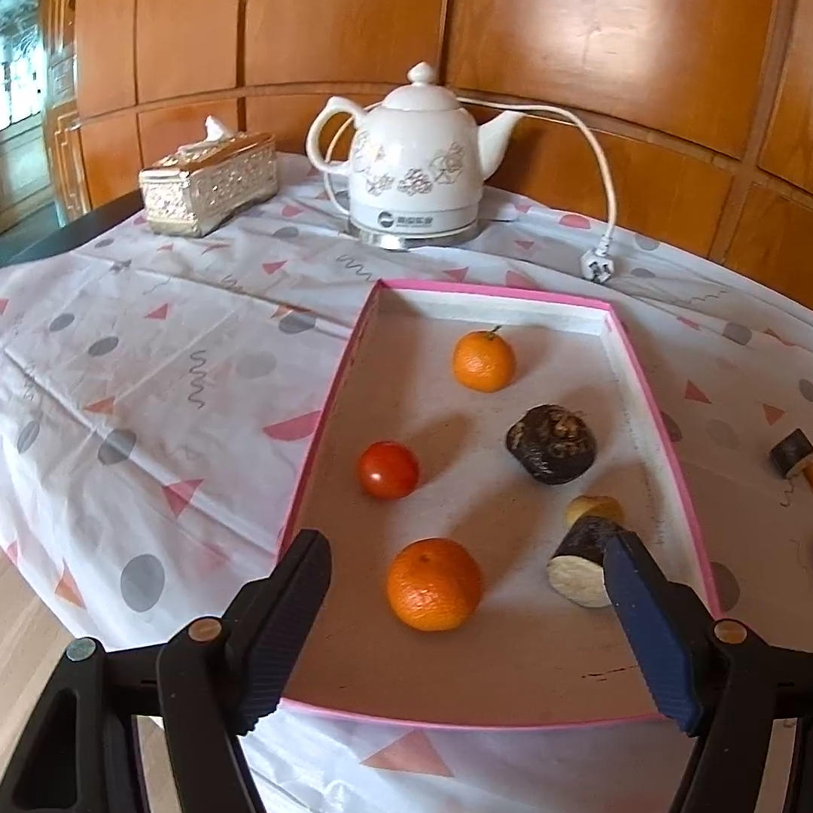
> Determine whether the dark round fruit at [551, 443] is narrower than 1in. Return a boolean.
false
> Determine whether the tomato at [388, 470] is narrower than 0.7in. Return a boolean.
false
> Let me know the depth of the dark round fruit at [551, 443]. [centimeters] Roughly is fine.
24
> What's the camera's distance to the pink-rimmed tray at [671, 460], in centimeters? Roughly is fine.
23
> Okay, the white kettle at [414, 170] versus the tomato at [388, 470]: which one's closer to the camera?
tomato
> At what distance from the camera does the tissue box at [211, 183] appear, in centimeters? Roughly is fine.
45
